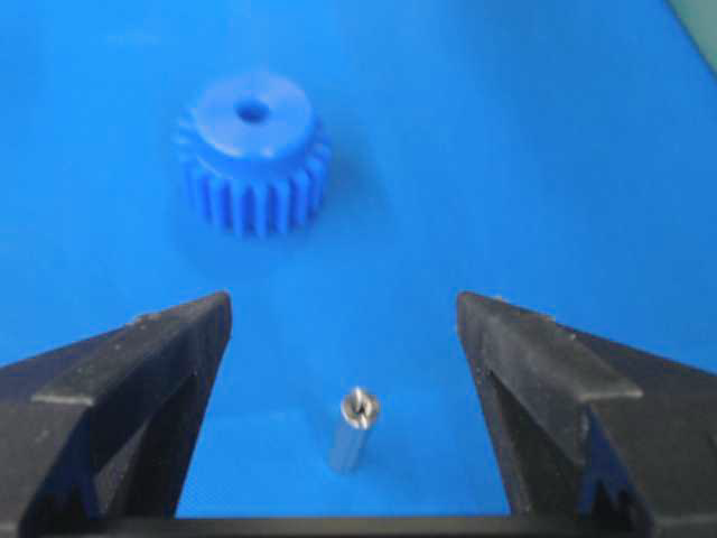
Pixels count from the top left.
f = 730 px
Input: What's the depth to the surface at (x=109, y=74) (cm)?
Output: 35.5 cm, roughly.
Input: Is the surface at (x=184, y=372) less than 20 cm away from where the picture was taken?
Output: Yep
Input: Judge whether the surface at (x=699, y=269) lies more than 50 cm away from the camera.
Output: Nope
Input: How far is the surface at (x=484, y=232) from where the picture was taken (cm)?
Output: Depth: 33.6 cm.
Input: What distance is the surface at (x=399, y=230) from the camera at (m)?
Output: I'd estimate 0.331 m.
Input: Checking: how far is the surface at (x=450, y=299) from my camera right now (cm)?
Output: That's 32.0 cm.
